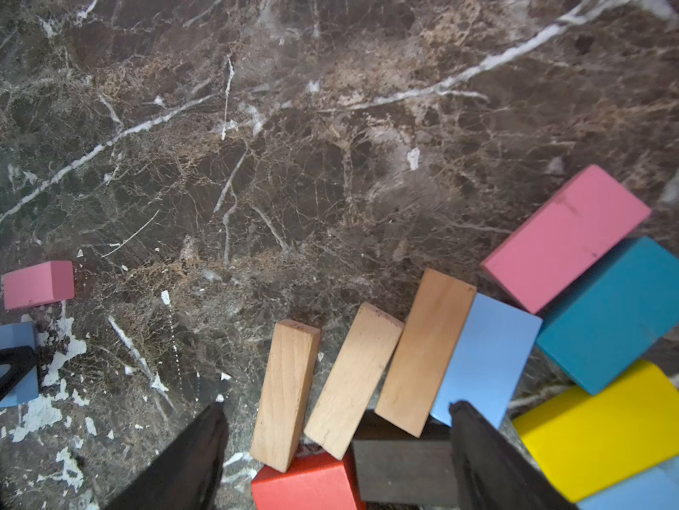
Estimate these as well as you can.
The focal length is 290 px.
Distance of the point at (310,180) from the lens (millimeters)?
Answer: 176 mm.
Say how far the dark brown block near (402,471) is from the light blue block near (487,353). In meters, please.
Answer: 0.070 m.
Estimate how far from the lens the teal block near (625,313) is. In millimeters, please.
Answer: 121 mm.
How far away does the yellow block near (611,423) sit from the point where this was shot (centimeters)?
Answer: 12.0 cm.
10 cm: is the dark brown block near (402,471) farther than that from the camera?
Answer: Yes.
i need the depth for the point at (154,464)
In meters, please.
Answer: 0.067 m.
